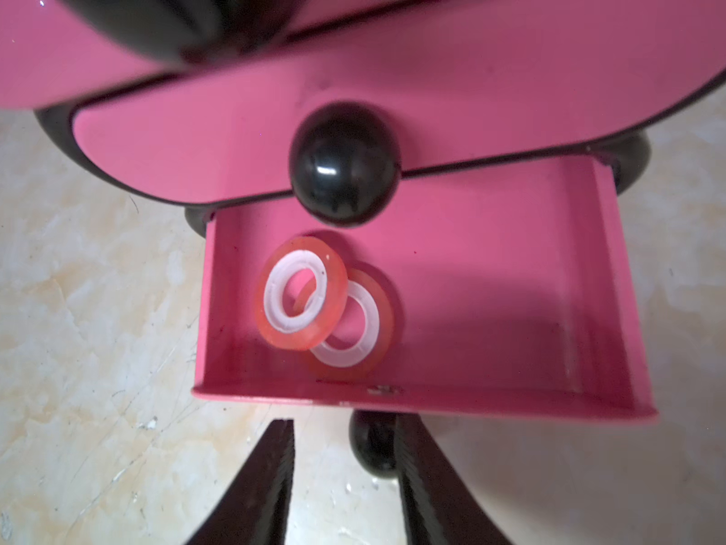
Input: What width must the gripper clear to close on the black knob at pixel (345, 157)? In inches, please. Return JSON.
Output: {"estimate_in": 1.1}
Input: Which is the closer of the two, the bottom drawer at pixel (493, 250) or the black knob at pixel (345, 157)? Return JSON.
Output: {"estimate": "black knob"}
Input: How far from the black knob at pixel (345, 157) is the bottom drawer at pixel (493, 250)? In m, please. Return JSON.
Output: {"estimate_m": 0.101}
